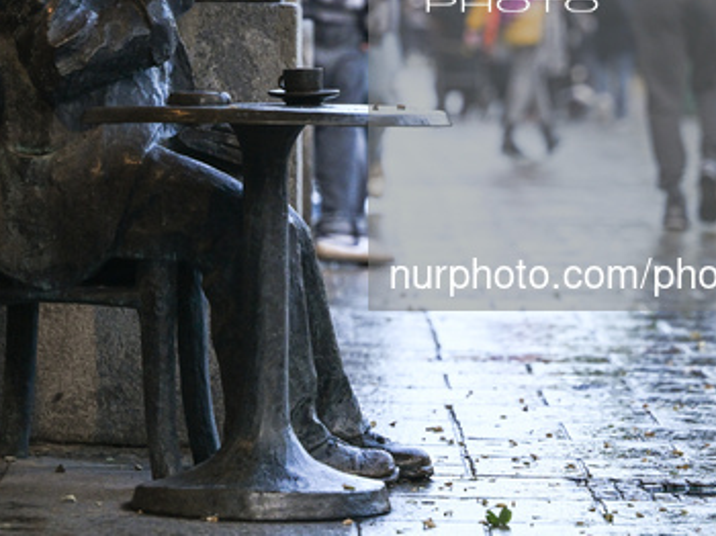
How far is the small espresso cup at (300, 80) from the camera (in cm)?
942.8
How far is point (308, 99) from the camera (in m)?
9.422
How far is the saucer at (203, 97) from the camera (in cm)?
940.9
